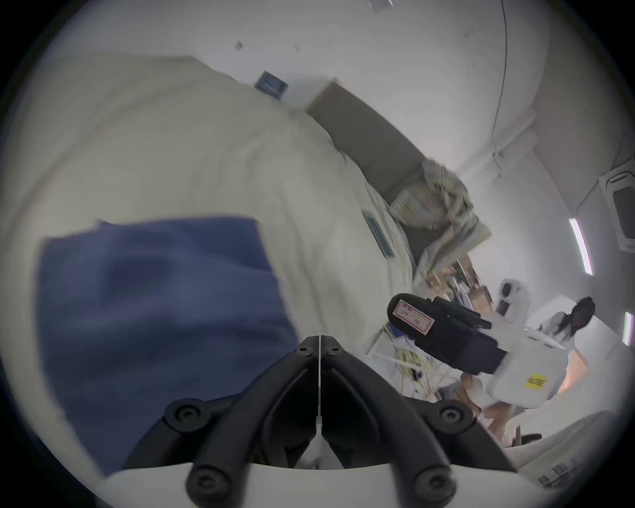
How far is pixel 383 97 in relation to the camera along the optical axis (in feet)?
3.233

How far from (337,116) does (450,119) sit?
1019 millimetres

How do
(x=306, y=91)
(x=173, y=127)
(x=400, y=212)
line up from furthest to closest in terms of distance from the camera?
(x=306, y=91)
(x=400, y=212)
(x=173, y=127)

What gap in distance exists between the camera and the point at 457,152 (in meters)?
1.266

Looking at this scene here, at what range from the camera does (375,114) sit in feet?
3.007

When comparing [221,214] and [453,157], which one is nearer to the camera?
[221,214]

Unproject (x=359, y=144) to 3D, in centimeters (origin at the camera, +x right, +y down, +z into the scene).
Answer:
(21.4, -56.5, 84.6)

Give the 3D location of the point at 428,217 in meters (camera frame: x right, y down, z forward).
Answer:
(0.410, -0.138, 0.616)

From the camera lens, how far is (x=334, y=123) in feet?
3.156

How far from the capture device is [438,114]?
3.379 ft

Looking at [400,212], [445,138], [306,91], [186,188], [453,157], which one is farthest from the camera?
[453,157]

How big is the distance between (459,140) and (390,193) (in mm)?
1328

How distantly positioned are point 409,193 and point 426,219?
131 mm

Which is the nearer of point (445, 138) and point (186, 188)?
point (186, 188)

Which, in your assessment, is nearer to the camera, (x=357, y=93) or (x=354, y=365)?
(x=354, y=365)

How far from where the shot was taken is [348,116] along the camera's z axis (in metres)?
0.991

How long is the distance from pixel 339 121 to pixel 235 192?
1011mm

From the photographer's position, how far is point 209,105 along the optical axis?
40.9cm

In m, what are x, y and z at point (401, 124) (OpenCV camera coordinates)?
(0.625, -0.975, 1.104)

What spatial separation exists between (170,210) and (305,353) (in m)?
0.227

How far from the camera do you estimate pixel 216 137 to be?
342 millimetres

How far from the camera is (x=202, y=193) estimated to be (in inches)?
9.38

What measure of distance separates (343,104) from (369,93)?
0.225 meters
